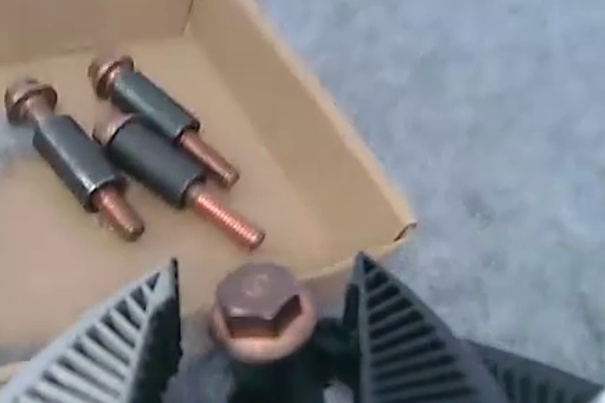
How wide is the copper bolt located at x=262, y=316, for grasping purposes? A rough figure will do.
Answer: About 20 mm.
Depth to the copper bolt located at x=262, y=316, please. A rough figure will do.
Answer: About 122 mm.
